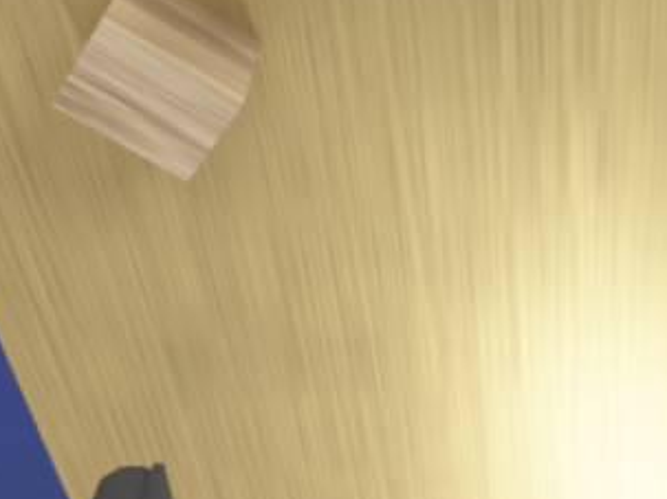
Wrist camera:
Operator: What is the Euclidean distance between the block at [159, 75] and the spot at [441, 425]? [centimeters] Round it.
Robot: 18
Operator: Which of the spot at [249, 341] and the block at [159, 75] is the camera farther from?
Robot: spot at [249, 341]
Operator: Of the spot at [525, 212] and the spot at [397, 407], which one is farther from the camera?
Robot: spot at [397, 407]
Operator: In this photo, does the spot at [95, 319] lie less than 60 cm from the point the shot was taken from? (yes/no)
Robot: yes
